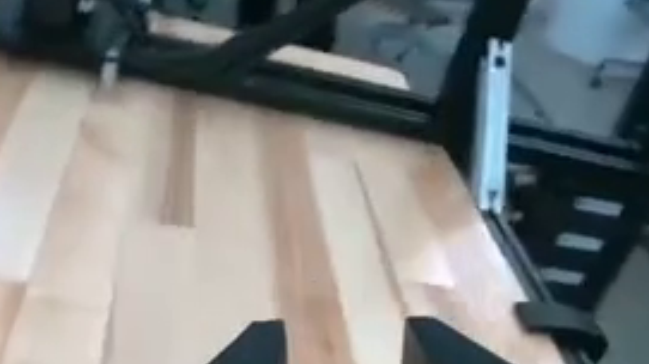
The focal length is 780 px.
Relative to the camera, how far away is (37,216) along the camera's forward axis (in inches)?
18.41

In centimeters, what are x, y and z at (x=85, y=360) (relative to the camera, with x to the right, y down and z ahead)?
(-11.9, 8.8, 37.4)

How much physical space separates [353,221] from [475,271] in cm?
9.6

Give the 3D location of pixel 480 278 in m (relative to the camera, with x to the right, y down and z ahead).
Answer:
(0.111, 0.071, 0.564)

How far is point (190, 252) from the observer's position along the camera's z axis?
1.584ft

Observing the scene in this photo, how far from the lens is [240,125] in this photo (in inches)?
26.55

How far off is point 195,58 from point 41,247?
0.962 feet

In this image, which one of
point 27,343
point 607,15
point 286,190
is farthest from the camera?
point 607,15

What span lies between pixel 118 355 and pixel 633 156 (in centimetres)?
62.9

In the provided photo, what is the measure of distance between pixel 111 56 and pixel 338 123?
0.711ft

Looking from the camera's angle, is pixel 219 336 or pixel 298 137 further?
pixel 298 137

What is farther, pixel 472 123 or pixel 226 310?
pixel 472 123

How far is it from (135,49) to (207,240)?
26.4 centimetres

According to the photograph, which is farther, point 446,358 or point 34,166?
point 34,166

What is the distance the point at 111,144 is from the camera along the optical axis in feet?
1.889

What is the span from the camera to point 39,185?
0.498 metres

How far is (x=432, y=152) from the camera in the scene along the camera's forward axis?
74.8 cm

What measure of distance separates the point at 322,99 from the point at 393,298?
0.899 ft

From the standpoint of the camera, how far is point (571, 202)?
801 millimetres

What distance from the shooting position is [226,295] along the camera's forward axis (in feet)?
1.496

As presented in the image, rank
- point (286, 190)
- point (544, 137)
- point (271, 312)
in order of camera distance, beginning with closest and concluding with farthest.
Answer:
point (271, 312)
point (286, 190)
point (544, 137)

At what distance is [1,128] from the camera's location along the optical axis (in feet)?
1.799

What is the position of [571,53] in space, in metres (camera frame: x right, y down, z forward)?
(1.228, -0.636, 3.997)
